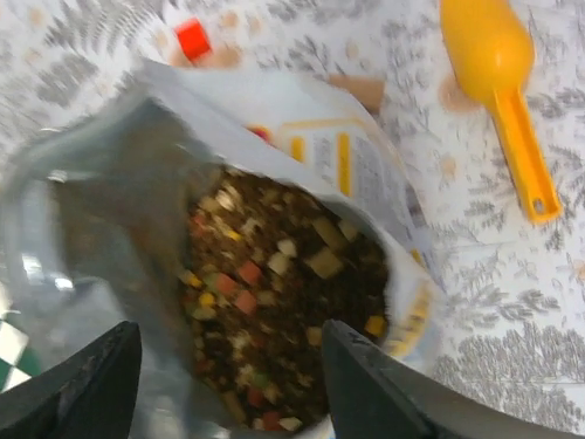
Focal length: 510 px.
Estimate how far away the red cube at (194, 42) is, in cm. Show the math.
Actual span ≈ 3.5 cm
Edge pixels: (184, 22), (201, 56)
Apparent span = √((201 - 184)² + (56 - 22)²) = 38 px
Distance = focal length × actual span / apparent span = 510 × 3.5 / 38 = 47.0 cm
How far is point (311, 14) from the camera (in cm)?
48.5
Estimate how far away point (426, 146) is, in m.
0.457
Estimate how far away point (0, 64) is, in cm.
56.7
